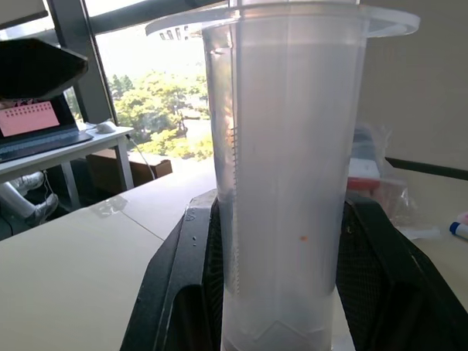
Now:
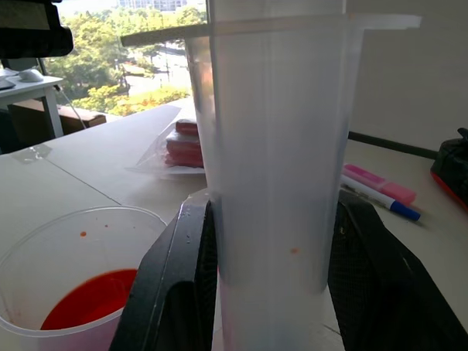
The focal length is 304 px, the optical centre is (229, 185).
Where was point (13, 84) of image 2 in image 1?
[91, 136]
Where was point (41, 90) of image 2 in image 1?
[114, 140]
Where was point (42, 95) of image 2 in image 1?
[115, 144]
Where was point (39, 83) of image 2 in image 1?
[113, 133]
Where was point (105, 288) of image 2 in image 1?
out of view
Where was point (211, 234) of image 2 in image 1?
on the gripper
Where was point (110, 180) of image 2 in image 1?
hidden
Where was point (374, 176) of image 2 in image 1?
out of view
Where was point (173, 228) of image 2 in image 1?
on the gripper
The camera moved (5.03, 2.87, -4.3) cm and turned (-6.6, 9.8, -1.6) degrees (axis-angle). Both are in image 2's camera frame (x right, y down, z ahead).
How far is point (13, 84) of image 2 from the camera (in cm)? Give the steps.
In image 1: (91, 136)
Lens distortion: small
Without the rotation = (91, 136) rotated by (6.6, -9.8, 1.6) degrees = (19, 87)
Disparity in x = 19 - 13 = 6 px, too small to triangulate
Estimated depth: about 102.0 cm
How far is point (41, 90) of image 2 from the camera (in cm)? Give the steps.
In image 1: (114, 140)
Lens distortion: small
Without the rotation = (114, 140) rotated by (6.6, -9.8, 1.6) degrees = (48, 93)
Disparity in x = 48 - 41 = 7 px, too small to triangulate
Estimated depth: about 105.6 cm
